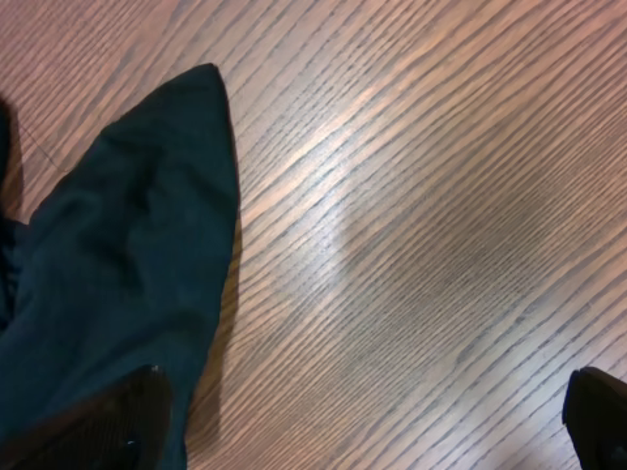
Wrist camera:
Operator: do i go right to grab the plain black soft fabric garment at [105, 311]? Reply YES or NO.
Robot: NO
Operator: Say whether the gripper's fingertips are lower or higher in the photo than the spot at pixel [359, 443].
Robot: higher
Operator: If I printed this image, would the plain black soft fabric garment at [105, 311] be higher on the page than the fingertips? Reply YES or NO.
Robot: YES
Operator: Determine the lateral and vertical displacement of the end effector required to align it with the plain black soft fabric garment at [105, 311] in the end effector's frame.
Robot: 6.7 inches left, 3.4 inches down
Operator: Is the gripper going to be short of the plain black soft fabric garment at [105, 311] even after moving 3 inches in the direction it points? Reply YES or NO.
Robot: YES
